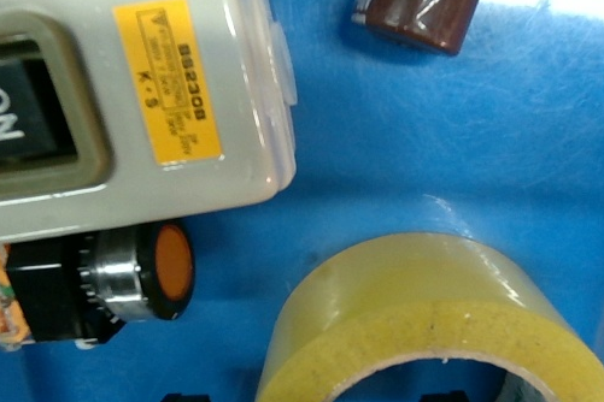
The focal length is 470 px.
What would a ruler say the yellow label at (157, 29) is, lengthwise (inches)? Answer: 1.2 inches
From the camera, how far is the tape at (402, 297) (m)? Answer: 0.118 meters
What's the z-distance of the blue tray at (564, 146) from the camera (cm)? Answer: 14.7 centimeters
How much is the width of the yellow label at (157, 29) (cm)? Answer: 1.4 centimeters
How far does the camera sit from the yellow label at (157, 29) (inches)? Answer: 3.5 inches
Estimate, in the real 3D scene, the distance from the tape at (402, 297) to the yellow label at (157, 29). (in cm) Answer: 8.0 centimeters
